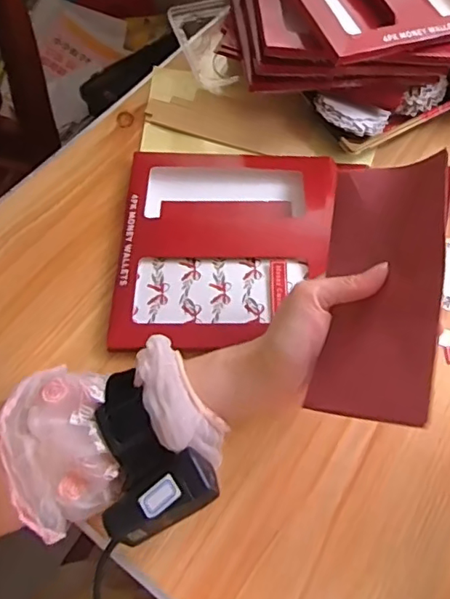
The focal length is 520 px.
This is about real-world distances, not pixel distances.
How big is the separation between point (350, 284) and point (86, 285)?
0.238 meters

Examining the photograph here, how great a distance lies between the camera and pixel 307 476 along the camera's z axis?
409 millimetres

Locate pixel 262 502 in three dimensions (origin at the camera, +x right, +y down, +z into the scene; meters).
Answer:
(0.028, 0.145, 0.405)

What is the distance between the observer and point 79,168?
0.521 metres

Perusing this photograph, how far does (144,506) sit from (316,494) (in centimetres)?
12.9

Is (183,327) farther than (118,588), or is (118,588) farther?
(118,588)

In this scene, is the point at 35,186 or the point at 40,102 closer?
the point at 35,186

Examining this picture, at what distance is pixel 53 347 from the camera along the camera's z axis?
45.3cm

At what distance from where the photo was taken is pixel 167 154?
0.509 m

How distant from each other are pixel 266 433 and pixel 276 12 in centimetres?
36.6

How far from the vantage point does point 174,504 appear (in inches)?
13.82

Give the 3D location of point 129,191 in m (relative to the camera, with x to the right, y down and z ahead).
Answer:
(-0.090, -0.105, 0.499)

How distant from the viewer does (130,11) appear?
1228 millimetres

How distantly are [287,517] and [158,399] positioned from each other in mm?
132

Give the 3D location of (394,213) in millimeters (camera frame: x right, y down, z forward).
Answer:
(119, -61, 355)

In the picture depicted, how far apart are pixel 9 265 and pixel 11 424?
178 mm

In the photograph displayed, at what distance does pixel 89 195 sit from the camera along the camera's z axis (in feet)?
1.677

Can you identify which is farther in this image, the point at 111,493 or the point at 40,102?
the point at 40,102

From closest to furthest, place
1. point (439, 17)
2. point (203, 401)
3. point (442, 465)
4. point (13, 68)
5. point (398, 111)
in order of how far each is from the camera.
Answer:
point (203, 401) → point (442, 465) → point (439, 17) → point (398, 111) → point (13, 68)

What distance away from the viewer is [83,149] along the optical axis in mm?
529

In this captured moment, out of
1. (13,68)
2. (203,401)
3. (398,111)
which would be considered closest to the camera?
(203,401)

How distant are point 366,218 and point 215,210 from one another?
16.7 centimetres

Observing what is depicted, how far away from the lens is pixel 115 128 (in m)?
0.539
